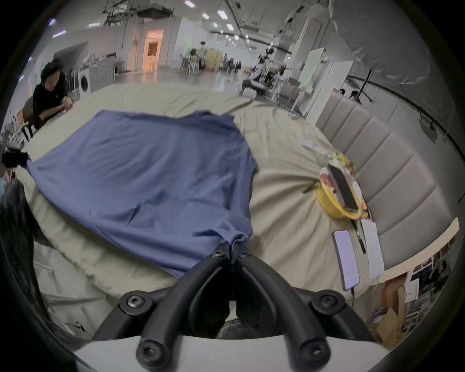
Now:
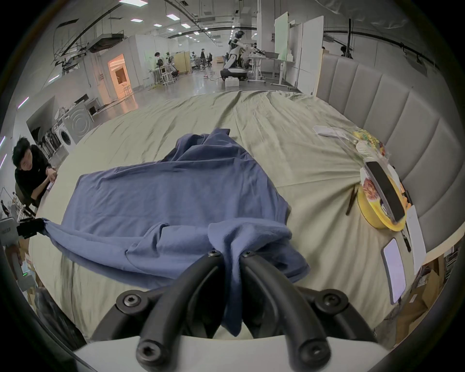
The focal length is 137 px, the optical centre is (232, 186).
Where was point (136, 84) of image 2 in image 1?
[163, 63]
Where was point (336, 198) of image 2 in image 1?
[296, 179]
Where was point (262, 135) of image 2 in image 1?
[256, 129]
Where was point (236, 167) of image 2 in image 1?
[230, 138]
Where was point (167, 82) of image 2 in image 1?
[192, 73]
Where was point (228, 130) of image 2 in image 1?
[233, 117]
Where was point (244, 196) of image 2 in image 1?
[230, 153]
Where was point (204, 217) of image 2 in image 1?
[198, 154]
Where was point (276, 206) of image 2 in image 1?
[248, 164]
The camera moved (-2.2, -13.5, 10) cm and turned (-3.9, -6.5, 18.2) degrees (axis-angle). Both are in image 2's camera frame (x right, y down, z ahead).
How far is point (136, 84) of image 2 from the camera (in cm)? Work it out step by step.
In image 1: (163, 63)
Lens distortion: too large to triangulate
Depth by eye ≈ 407.2 cm
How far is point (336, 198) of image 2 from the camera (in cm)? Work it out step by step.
In image 1: (296, 179)
Lens distortion: too large to triangulate
Depth by eye ≈ 25.2 cm
